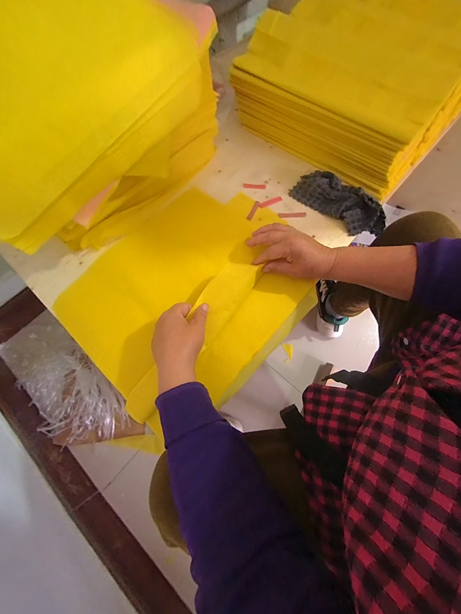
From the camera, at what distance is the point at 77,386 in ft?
2.363

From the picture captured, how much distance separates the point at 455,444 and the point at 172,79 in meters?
0.487

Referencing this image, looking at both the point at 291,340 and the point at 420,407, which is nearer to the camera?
the point at 420,407

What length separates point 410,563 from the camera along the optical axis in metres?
0.141

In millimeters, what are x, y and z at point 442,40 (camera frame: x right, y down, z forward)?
(375, -474, 406)

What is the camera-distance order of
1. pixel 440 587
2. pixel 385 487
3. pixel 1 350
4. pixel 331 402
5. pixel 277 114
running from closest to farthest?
pixel 440 587
pixel 385 487
pixel 331 402
pixel 277 114
pixel 1 350

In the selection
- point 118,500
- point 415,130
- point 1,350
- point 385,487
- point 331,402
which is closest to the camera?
point 385,487

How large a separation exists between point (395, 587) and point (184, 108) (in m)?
0.537

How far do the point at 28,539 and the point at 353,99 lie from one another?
1.006m

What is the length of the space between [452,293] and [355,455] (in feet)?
0.871

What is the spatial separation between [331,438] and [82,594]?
0.609 meters

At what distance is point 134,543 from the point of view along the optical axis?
61.3 centimetres

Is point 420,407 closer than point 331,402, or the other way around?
point 420,407

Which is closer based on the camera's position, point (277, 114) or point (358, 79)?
point (358, 79)

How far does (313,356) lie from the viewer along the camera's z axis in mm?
776

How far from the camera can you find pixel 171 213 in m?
0.467

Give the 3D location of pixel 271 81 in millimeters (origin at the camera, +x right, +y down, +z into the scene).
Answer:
(75, -415, 421)

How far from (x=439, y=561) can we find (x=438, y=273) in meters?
0.317

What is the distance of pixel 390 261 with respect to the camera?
31.1 cm

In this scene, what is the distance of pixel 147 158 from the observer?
0.368 meters

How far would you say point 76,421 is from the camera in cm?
71.0

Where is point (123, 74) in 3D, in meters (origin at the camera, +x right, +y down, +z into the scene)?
(-0.137, -0.297, 0.292)

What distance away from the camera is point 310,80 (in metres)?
0.398
